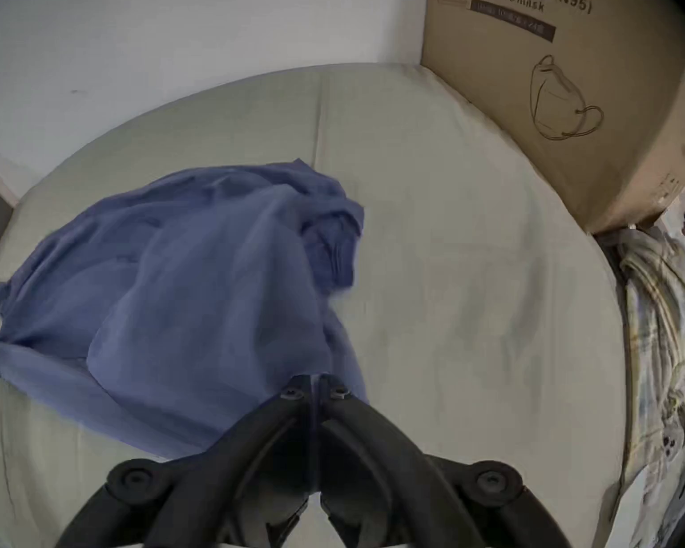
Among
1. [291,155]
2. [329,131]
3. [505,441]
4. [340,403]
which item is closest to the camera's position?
[340,403]

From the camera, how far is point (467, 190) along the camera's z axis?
0.257m

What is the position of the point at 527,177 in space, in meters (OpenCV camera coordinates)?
(0.264, -0.132, 0.281)

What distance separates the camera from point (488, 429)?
5.73 inches

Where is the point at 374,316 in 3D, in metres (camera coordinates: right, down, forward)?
(0.024, 0.032, 0.187)

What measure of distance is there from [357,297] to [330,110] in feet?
1.006

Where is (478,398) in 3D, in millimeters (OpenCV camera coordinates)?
(103, 92, 157)

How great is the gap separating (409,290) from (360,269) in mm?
43

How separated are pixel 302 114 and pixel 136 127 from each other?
429mm

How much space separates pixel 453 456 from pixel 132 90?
34.59 inches

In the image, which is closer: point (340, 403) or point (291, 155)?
point (340, 403)

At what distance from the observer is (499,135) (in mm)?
332

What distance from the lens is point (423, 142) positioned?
0.298 meters

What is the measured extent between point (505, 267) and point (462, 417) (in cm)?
14.0

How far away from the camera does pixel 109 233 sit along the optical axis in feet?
0.681

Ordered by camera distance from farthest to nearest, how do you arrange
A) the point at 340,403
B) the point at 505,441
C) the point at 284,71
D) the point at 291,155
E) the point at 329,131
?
1. the point at 284,71
2. the point at 329,131
3. the point at 291,155
4. the point at 505,441
5. the point at 340,403

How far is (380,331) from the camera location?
0.182m

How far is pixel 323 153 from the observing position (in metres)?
0.280

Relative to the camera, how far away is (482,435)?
0.144m

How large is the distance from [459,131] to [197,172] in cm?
36.8

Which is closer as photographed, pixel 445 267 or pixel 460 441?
pixel 460 441

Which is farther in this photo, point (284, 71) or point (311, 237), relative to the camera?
point (284, 71)

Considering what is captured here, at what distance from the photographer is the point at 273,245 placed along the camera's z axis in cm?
18.8
